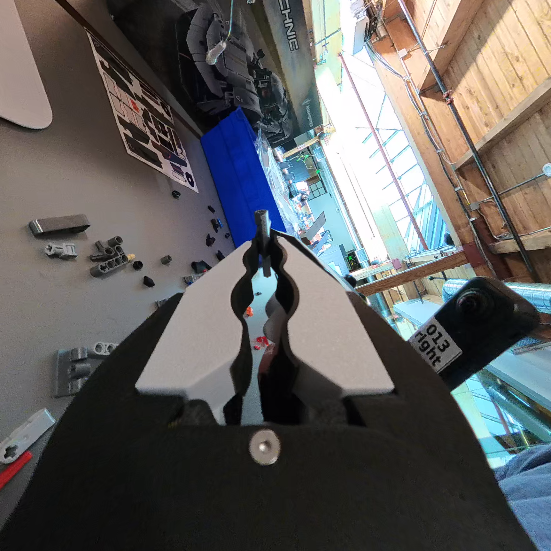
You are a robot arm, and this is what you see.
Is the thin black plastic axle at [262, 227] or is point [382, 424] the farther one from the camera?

The thin black plastic axle at [262, 227], it's more distant.

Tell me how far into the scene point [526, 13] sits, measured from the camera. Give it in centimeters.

Roughly 226.9 cm from the viewpoint.

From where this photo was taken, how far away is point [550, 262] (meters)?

I'd say 3.167 m.

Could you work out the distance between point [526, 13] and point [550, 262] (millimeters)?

Around 2544 mm, point to point.

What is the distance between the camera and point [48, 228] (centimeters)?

Its depth is about 14.8 cm.

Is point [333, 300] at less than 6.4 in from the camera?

Yep

